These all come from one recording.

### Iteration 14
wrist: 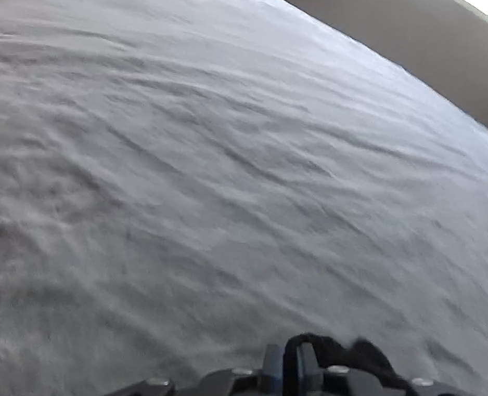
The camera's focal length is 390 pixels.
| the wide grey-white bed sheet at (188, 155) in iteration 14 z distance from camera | 0.282 metres |

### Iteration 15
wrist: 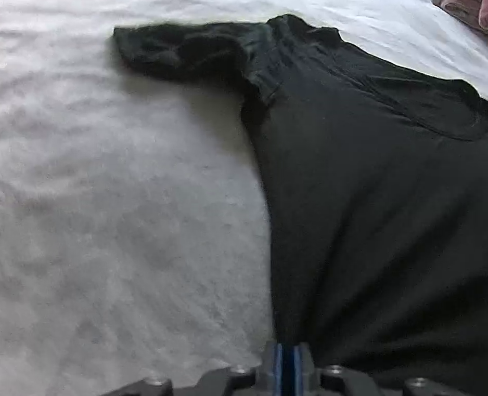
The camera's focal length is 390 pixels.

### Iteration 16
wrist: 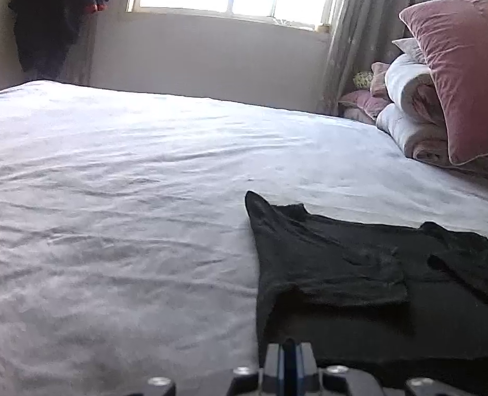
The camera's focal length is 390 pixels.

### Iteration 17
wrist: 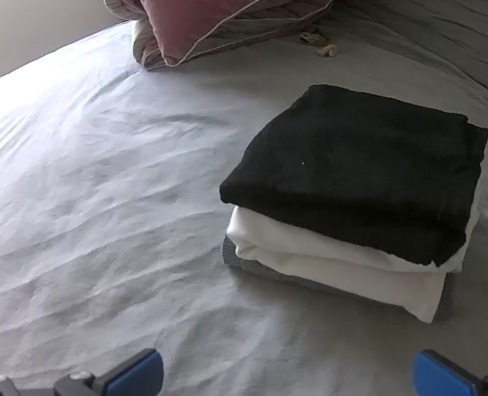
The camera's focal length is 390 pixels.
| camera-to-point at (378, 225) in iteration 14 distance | 0.310 metres |
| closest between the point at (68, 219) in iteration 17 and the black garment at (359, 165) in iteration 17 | The black garment at (359, 165) in iteration 17 |
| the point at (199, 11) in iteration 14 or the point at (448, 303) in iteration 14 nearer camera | The point at (448, 303) in iteration 14 |
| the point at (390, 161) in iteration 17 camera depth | 0.250 metres |
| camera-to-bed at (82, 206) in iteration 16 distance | 0.394 metres |
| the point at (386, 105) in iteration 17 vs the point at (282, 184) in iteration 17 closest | The point at (282, 184) in iteration 17 |
